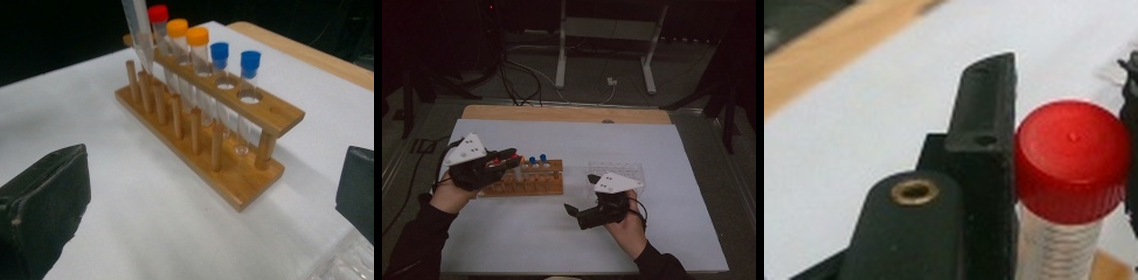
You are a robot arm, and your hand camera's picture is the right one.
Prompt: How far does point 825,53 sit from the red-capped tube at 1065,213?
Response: 48.2 centimetres

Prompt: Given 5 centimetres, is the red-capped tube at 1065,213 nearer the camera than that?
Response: no

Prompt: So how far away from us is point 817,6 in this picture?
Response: 177.6 centimetres

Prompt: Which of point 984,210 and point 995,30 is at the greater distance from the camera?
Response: point 995,30

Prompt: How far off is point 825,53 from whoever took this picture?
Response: 54.5 centimetres

